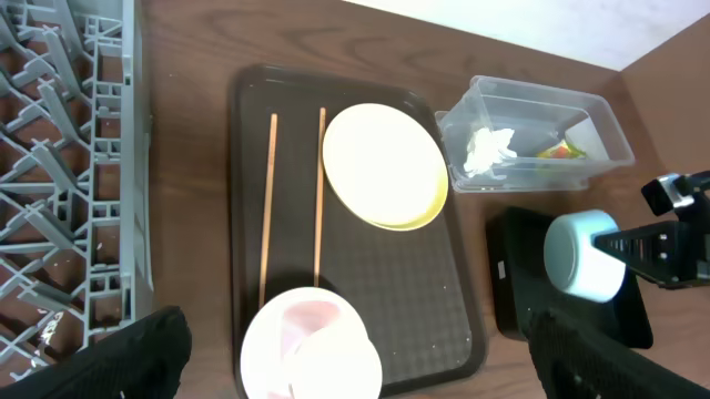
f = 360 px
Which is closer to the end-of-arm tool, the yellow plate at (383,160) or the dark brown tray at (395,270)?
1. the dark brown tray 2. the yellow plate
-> 1
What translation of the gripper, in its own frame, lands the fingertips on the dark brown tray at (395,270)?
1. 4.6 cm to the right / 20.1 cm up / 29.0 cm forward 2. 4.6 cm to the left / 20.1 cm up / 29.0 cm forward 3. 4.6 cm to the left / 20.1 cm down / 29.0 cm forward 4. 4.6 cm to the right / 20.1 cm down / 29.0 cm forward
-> 4
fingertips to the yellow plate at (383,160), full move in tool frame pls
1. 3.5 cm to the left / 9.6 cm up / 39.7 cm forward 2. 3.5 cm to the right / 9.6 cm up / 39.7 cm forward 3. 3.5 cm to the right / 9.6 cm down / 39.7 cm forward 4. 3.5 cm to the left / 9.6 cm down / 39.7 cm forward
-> 3
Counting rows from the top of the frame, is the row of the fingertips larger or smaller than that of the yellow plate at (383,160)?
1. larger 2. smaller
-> 1
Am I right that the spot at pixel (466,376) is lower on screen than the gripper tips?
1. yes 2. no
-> 1
